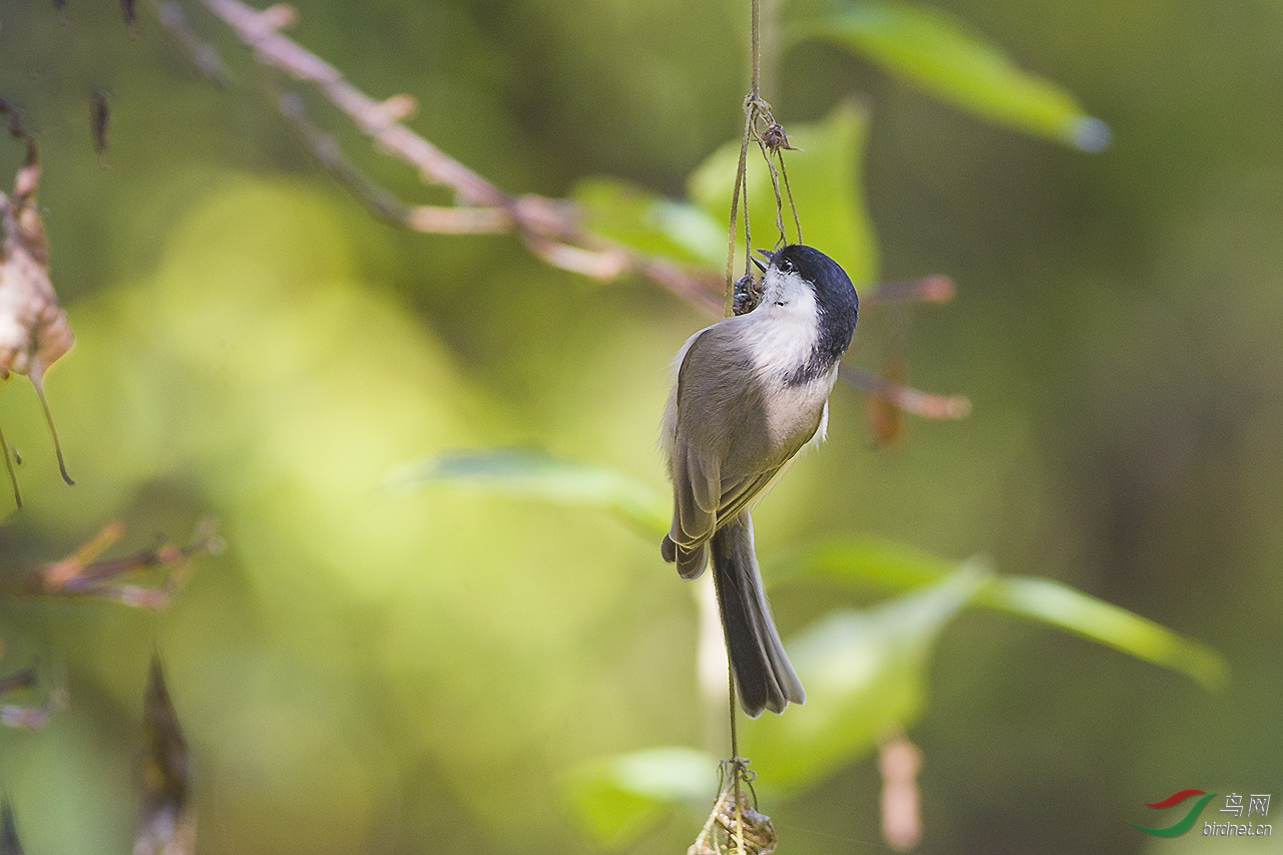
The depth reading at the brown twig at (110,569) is 40.8 cm.
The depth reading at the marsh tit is 35.1 cm.
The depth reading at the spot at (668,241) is 52.4 cm.
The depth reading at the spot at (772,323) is 36.2 cm.
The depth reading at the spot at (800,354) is 35.9 cm.
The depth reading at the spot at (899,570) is 51.9 cm.
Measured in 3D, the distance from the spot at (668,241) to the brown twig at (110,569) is 20.5 cm.
